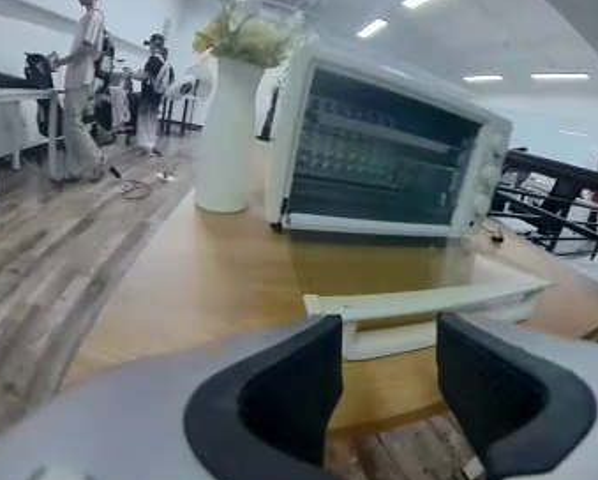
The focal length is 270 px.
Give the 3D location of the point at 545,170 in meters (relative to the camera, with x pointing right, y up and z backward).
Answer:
(1.006, 0.261, -0.751)

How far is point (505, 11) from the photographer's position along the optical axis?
219.8 centimetres

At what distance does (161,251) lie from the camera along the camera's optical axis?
33.0 cm

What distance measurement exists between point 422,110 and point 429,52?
5.672 m

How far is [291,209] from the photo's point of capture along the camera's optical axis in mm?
416

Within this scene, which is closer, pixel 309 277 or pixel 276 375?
pixel 276 375

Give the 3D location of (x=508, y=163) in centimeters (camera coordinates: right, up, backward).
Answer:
(98.8, 34.8, -95.9)

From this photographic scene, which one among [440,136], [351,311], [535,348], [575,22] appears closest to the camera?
[535,348]

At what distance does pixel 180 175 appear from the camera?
3.041 metres

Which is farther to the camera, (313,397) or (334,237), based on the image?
(334,237)

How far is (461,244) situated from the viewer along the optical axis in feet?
1.493

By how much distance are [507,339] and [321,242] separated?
0.348 m

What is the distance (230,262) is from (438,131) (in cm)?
37.5

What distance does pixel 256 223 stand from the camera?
1.439 feet

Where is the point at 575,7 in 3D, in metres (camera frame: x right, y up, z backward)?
(1.654, 1.488, -0.642)

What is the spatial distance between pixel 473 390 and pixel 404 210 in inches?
16.27

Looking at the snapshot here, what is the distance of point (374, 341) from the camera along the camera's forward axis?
0.219 metres

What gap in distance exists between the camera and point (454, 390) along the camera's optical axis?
82mm

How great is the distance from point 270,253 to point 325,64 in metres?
0.255

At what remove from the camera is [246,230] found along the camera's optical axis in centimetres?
41.3

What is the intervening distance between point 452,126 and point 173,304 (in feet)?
1.522

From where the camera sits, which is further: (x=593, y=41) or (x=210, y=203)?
(x=593, y=41)

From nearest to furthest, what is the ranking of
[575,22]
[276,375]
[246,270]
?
1. [276,375]
2. [246,270]
3. [575,22]
